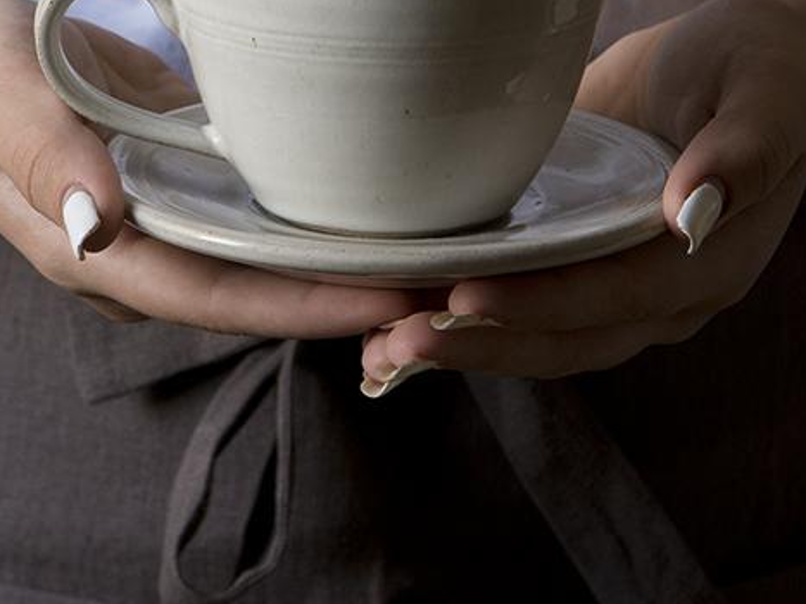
What's the physical length of the ceramic saucer @ (x=534, y=235)? Looks like 0.146 meters.
what is distance between the ceramic saucer @ (x=534, y=235) and the white tea cup and saucer @ (x=377, y=71) Close to 0.061 meters.
